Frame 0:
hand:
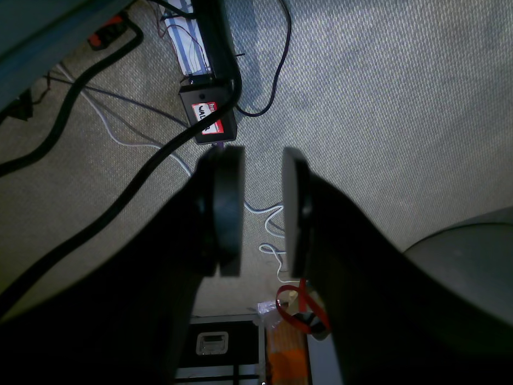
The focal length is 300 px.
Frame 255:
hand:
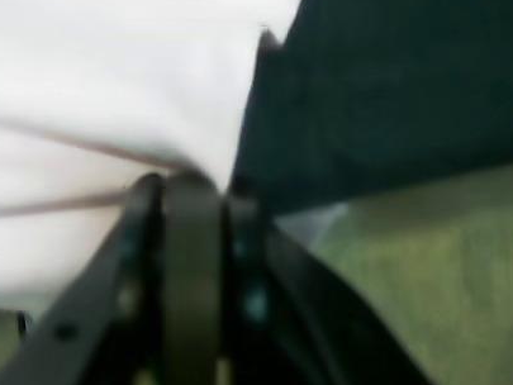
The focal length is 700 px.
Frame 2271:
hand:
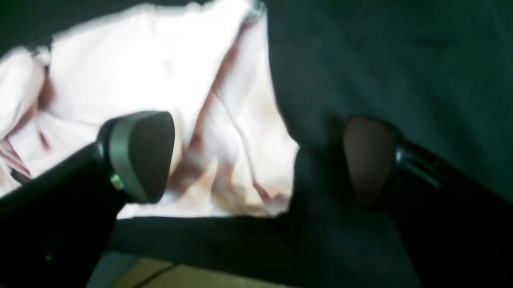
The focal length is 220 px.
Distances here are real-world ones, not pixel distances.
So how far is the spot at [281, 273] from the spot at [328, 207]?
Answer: 0.083 meters
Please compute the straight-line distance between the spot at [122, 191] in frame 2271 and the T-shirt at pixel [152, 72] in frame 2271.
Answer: 0.148 meters
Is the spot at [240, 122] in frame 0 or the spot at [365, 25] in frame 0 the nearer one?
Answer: The spot at [365, 25] in frame 0
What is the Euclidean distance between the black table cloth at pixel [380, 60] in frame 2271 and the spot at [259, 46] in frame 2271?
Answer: 0.087 meters
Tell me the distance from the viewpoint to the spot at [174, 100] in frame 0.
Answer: 0.691 meters
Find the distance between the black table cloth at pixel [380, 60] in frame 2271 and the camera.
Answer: 0.153 meters
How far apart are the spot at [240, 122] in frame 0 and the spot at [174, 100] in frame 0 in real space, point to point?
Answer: 0.158 meters
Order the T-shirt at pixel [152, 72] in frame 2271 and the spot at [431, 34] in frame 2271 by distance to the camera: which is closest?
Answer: The spot at [431, 34] in frame 2271
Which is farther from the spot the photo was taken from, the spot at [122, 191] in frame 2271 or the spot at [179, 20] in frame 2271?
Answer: The spot at [179, 20] in frame 2271
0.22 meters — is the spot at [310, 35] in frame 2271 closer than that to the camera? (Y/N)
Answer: Y
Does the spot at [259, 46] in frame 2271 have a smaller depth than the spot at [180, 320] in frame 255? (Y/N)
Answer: N
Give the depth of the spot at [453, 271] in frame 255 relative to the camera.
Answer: 0.952 meters
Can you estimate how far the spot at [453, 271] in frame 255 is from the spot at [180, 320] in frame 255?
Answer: 0.911 meters
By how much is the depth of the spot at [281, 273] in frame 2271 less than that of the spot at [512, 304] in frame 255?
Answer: 0.753 meters
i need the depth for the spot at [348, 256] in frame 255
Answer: 0.952 meters
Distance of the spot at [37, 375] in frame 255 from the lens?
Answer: 0.073 meters
